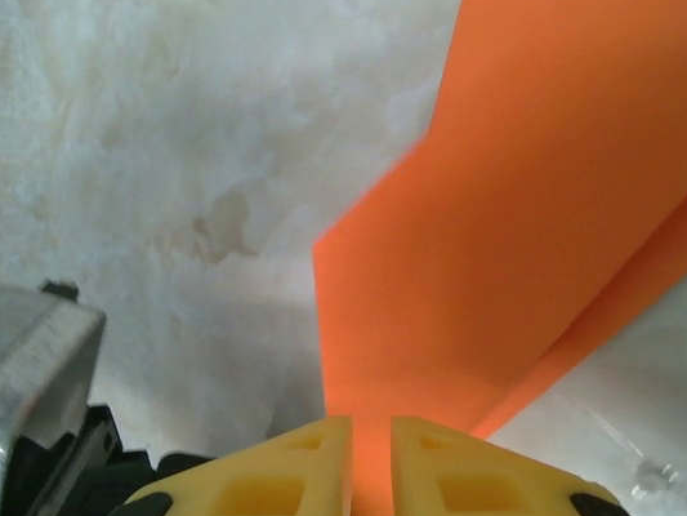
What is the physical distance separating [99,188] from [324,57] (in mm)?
176

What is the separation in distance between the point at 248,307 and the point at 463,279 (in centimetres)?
9.3

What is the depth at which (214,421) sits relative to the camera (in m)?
0.209

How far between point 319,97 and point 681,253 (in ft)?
0.361

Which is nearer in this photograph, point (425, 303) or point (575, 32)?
point (575, 32)

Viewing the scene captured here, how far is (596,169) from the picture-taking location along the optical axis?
10.0 centimetres

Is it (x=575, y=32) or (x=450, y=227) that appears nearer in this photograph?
(x=575, y=32)

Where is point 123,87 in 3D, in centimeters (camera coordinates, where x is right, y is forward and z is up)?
(-10.9, 25.3, 8.5)

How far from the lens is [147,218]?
24.2cm

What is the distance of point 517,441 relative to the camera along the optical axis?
0.390 ft

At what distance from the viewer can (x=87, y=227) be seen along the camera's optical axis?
0.959 feet

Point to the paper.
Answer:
(563,191)

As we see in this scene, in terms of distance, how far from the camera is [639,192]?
0.310 ft

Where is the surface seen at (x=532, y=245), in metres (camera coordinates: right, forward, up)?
(0.042, 0.111, 0.003)

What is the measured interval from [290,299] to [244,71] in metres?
0.085

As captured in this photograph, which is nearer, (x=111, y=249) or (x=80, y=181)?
(x=111, y=249)

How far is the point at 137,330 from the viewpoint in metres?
0.254

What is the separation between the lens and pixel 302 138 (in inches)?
6.51
